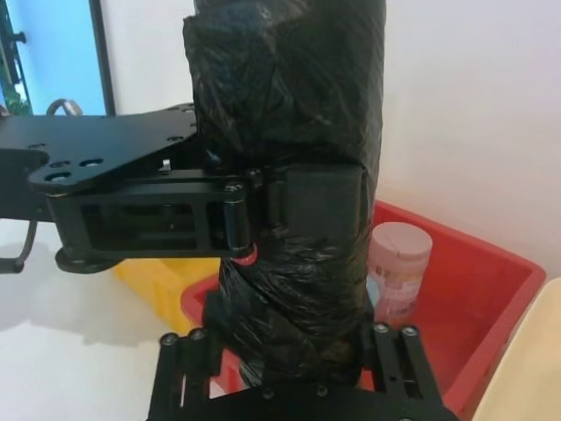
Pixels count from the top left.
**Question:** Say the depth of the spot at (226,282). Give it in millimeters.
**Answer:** Roughly 140 mm.

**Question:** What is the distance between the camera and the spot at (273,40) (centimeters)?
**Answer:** Roughly 9.0 cm.

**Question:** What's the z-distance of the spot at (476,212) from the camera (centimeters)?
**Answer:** Roughly 39.9 cm.

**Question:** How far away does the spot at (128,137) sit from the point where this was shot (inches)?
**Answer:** Roughly 4.7 in.

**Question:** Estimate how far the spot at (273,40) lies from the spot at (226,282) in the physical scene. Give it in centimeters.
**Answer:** Roughly 8.4 cm.

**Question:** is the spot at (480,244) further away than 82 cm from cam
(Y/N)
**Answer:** N.

